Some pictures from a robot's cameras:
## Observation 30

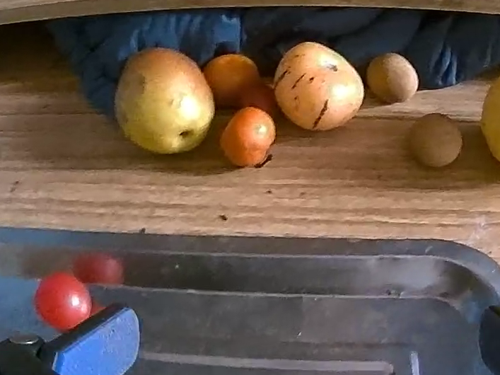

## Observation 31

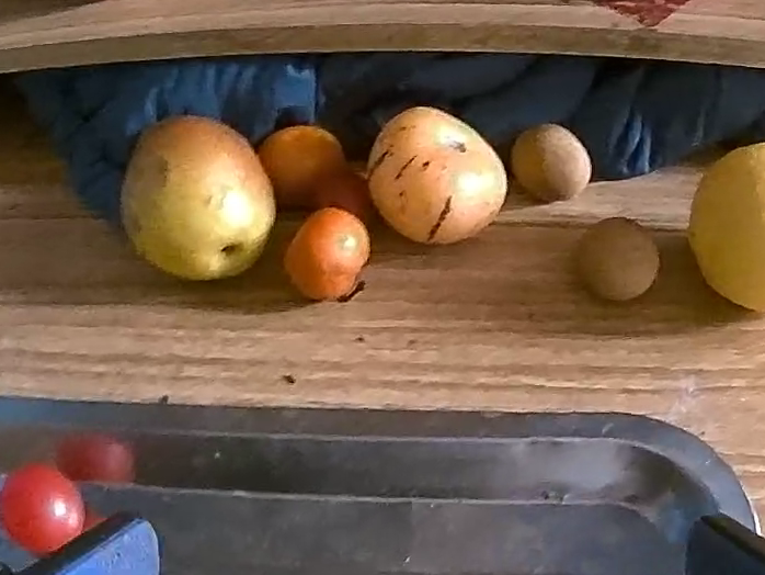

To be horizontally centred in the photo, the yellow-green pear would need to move right.
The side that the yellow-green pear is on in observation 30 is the left.
